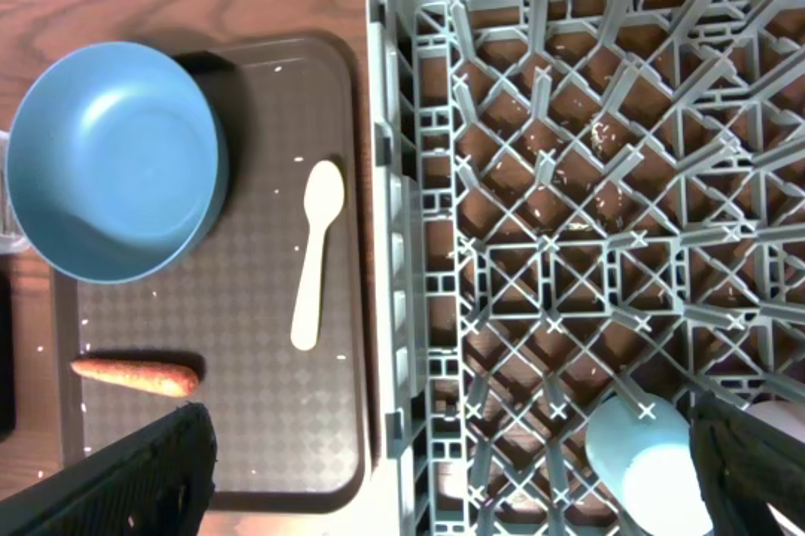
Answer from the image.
Which way should I jog the tool to line it up with the light-blue cup located at (637, 447), left or right? Answer in JSON.
Answer:
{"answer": "right"}
What's the spacing between the jaw tips and the carrot, in mm? Answer in JSON.
Answer:
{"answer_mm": 402}
Give the distance from the end effector fingertips to the spoon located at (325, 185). (in mm) Answer in JSON.
Answer:
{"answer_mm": 344}
How much more forward travel do the fingers need to be level with the light-blue cup located at (637, 447), in mm? Answer in JSON.
Answer:
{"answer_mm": 145}
